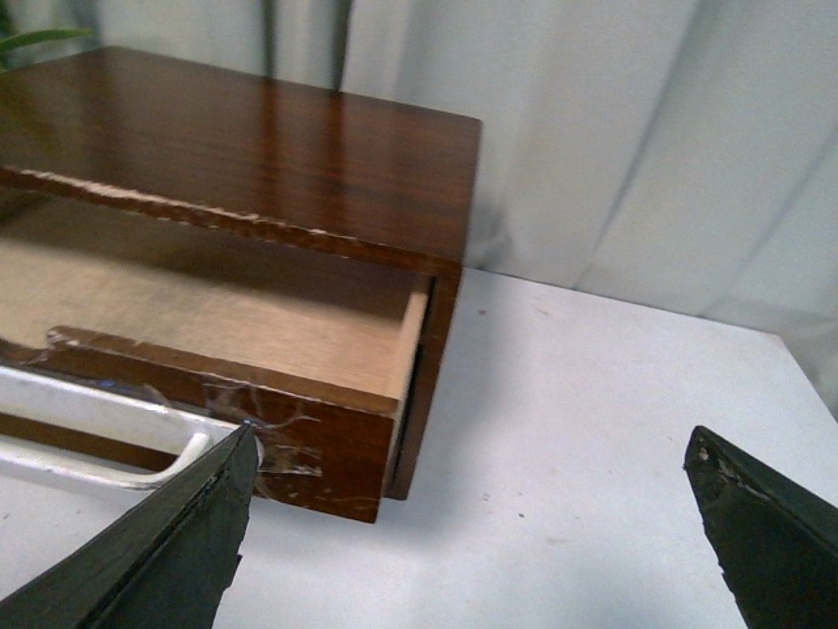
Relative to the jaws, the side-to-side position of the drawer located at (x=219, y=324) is 13.4 centimeters to the left.
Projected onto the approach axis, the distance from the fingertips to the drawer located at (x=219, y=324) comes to 20.5 centimeters.
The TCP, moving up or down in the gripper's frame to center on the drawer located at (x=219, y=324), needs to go 9.5 centimeters down.
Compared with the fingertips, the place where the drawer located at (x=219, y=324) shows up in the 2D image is higher.
